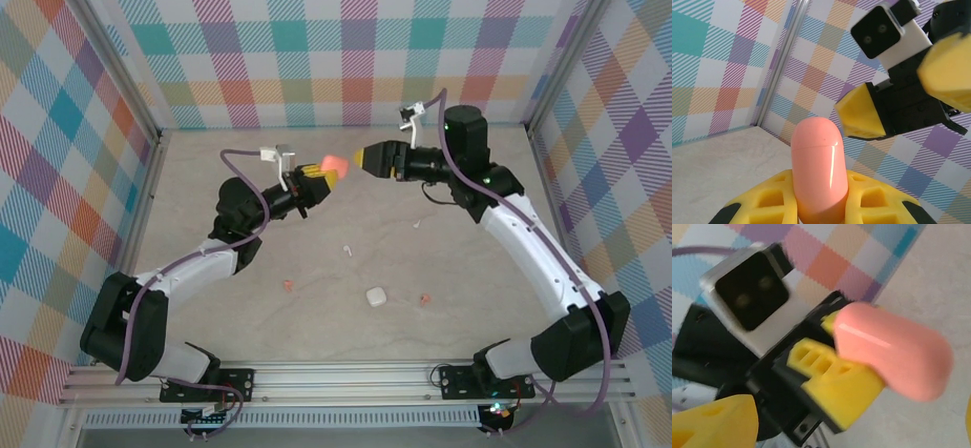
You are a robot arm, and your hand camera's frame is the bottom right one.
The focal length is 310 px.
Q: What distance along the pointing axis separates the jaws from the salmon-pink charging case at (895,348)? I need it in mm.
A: 43 mm
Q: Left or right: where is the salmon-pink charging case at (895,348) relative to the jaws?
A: Right
